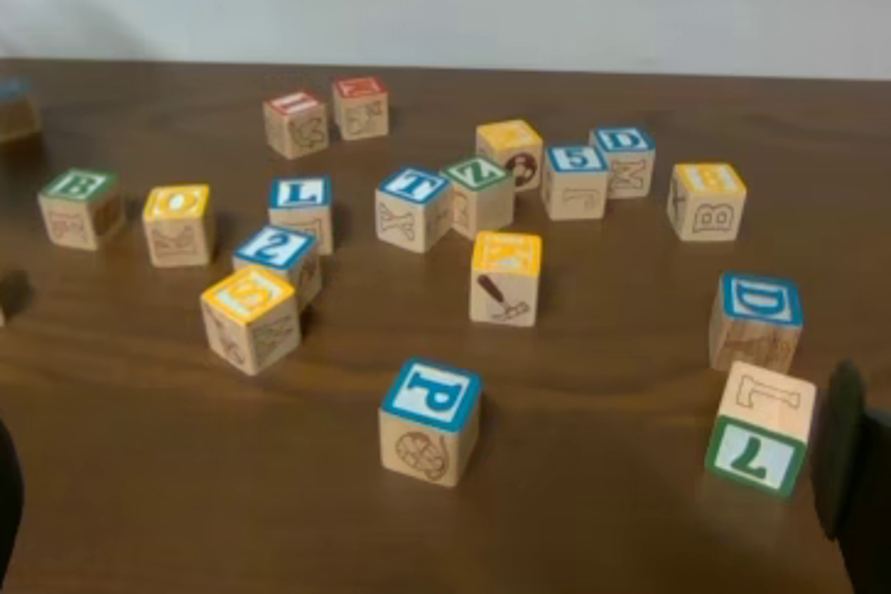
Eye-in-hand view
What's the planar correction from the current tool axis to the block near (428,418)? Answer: 0.005 meters right, 0.114 meters down.
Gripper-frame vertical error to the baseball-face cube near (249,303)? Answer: 0.106 meters down.
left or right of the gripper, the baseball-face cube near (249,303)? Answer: Left.
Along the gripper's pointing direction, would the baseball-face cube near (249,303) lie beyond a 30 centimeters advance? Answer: No.
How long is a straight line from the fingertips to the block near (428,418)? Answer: About 0.187 meters.
